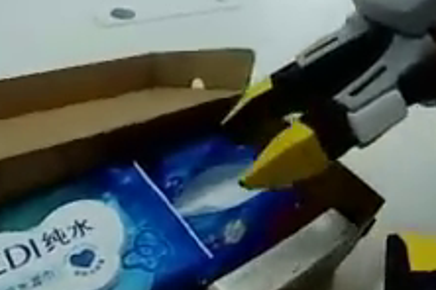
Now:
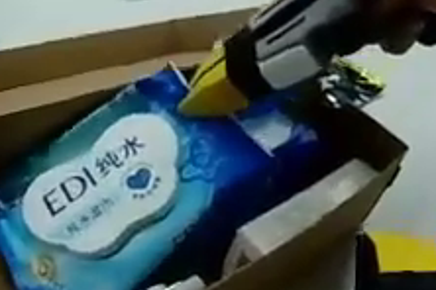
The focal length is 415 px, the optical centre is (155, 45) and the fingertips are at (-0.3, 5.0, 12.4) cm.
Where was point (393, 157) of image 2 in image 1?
[369, 210]
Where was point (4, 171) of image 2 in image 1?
out of view
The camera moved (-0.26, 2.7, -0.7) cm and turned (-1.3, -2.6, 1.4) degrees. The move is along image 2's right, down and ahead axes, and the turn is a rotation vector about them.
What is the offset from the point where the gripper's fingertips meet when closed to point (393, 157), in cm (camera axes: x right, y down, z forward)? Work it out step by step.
Same point in image 1: (369, 210)
Lens distortion: too large to triangulate
Estimated depth: about 25.0 cm
Right of the camera: about 16.8 cm
Down from the camera: about 7.9 cm
Offset = (right, down, depth) - fingertips = (16.8, 7.9, 25.0) - (-0.3, 5.0, 12.4) = (17.1, 2.9, 12.6) cm
Between the fingers? no
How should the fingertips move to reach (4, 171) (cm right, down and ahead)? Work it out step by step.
Same point in image 1: out of view, so can't triangulate
Estimated depth: about 25.9 cm
Right of the camera: about -10.2 cm
Down from the camera: about 8.6 cm
Offset = (right, down, depth) - fingertips = (-10.2, 8.6, 25.9) - (-0.3, 5.0, 12.4) = (-9.9, 3.6, 13.5) cm
Between the fingers? no
